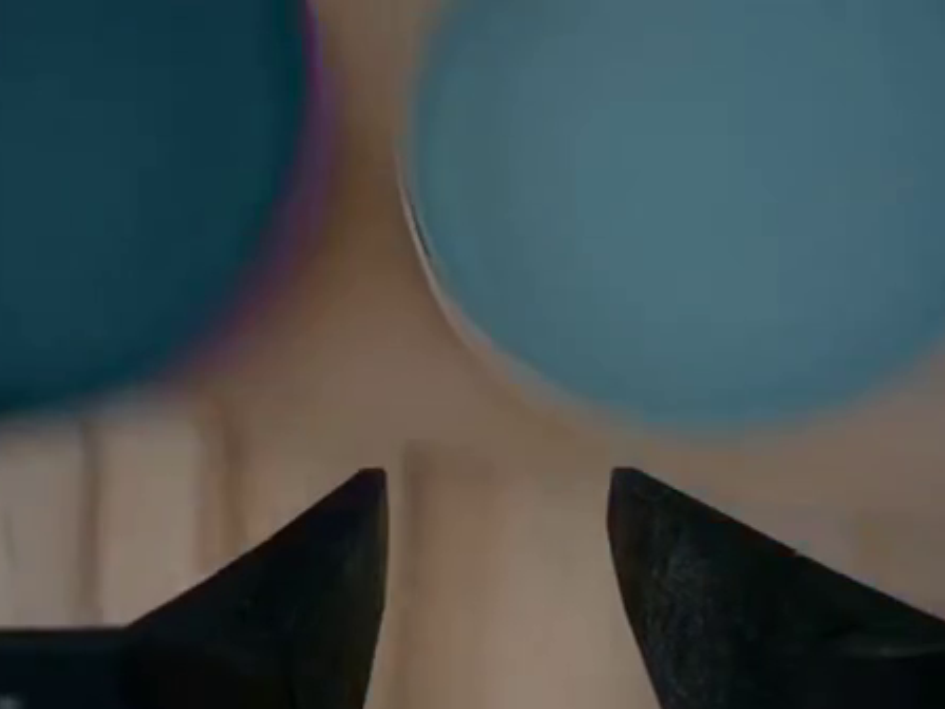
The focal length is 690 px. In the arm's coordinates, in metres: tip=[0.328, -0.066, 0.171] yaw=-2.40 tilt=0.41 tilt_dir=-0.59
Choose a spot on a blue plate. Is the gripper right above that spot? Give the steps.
Blue plate: pixel (728, 180)
Spot straight below the gripper: (516, 456)
Gap right in the picture ≈ 0.068 m
Gap up in the picture ≈ 0.089 m
Picture right, in the arm's axes = (cos(yaw), sin(yaw)) = (cos(-2.40), sin(-2.40)) = (-0.737, -0.675)
Picture up, in the arm's axes = (-sin(yaw), cos(yaw)) = (0.675, -0.737)
Move = gap right × picture right + gap up × picture up = 0.068 × (-0.737, -0.675) + 0.089 × (0.675, -0.737) = (0.010, -0.111) m
Goal = tip + move = (0.328, -0.066) + (0.010, -0.111) = (0.338, -0.177) m
Distance to move = √(0.010² + (-0.111)²) = 0.111 m
Lined up (within 0.02 m)? 0.111 ≥ 0.02, so no
